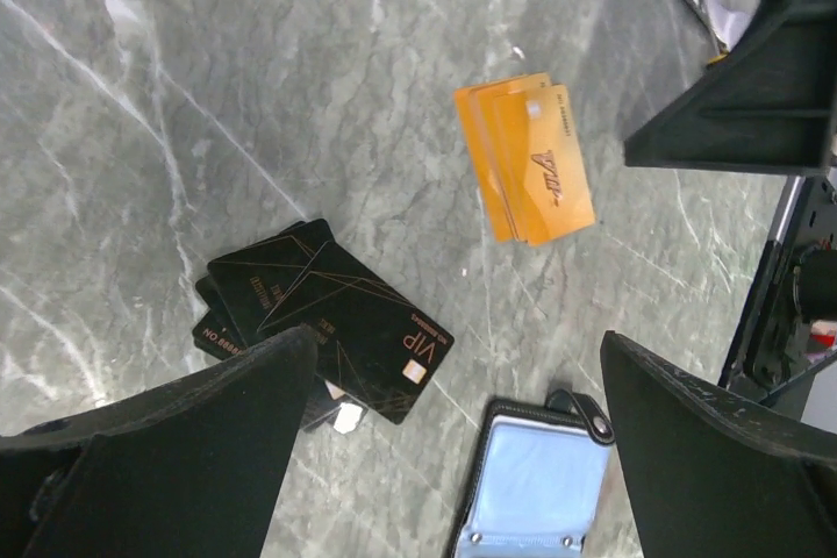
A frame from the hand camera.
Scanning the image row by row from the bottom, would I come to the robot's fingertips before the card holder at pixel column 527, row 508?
No.
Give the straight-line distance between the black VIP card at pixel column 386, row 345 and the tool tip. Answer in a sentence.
The black VIP card at pixel column 386, row 345 sits 10.7 centimeters from the gripper's fingertips.
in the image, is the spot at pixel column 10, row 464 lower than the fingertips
Yes.
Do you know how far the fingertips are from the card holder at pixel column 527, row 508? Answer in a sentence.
The card holder sits 19.0 centimeters from the gripper's fingertips.
